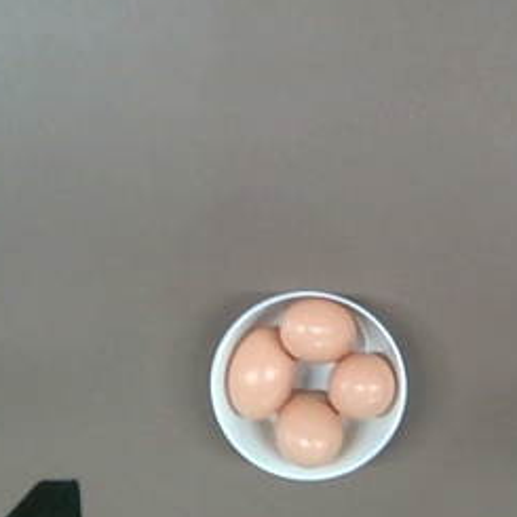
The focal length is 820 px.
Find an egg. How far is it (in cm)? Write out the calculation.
Location: (260, 376)
Endpoints: (253, 419), (268, 327)
Apparent size = √((268 − 253)² + (419 − 327)²) = 93 px
True size ≈ 5.7 cm
Depth = focal length × true size / apparent size = 820 × 5.7 / 93 = 50.3 cm
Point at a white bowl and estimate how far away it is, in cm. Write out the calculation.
Location: (252, 435)
Endpoints: (209, 386), (406, 386)
Apparent size = 406 − 209 = 197 px
True size ≈ 12.2 cm
Depth = focal length × true size / apparent size = 820 × 12.2 / 197 = 50.8 cm
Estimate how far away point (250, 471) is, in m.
0.553
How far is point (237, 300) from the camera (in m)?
0.540
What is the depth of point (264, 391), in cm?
50.0
